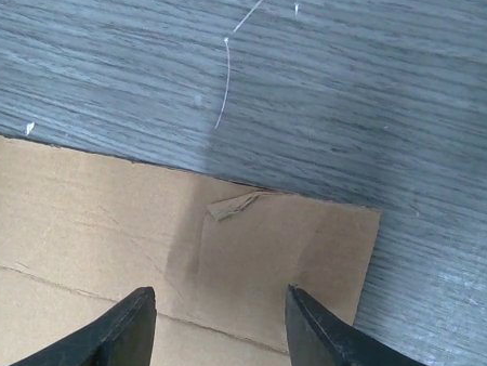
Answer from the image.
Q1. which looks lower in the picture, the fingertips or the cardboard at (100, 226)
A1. The fingertips are lower in the picture.

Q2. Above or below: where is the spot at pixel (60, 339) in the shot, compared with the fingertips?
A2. In the shot, the spot at pixel (60, 339) is below the fingertips.

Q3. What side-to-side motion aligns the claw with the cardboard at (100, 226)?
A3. Just about 5 cm to the left.

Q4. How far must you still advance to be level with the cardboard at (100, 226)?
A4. Looks like 3 cm.

